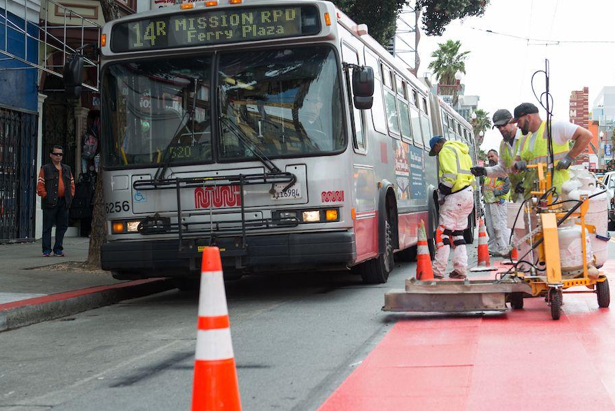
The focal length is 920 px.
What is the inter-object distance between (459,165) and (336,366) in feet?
16.2

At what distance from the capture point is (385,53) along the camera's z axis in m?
13.1

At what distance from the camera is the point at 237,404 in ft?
13.1

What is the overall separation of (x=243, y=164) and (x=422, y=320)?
2.62 meters

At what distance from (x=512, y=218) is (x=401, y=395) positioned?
3952 mm

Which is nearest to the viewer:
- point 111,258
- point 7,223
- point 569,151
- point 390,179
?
point 569,151

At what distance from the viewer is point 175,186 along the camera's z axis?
9624 millimetres

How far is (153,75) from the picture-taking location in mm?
9934

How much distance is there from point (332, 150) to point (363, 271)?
2408 mm

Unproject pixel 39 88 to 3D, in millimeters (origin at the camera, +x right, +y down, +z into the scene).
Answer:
(-5624, -2464, 19403)

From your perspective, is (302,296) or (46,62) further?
(46,62)

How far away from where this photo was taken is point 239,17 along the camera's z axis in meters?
9.82

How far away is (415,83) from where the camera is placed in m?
15.8

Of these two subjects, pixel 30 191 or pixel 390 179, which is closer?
pixel 390 179

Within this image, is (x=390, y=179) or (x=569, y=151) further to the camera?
(x=390, y=179)

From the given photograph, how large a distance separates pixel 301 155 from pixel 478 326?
9.32 ft

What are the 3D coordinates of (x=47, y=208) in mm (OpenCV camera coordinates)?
(-4372, 50, 15604)

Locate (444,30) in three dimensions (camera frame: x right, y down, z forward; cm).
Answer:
(331, -424, 2223)

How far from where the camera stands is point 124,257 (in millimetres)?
9828

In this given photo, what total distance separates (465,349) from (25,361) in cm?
321

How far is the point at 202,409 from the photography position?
3.92m

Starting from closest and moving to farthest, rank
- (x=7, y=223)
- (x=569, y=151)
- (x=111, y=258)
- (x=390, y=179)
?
(x=569, y=151), (x=111, y=258), (x=390, y=179), (x=7, y=223)

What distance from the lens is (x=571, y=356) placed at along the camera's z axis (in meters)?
6.14
